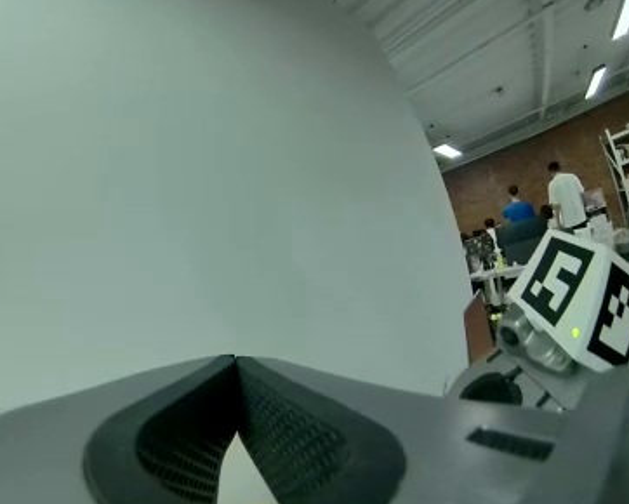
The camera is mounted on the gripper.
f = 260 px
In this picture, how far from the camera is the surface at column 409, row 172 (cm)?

119.0 cm

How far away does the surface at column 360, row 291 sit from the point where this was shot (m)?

0.728 m

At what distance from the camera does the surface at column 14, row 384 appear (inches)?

7.1 in

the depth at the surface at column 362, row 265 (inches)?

29.7 in

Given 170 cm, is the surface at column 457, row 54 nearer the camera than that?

no

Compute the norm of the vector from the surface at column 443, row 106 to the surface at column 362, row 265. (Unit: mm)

3554 mm

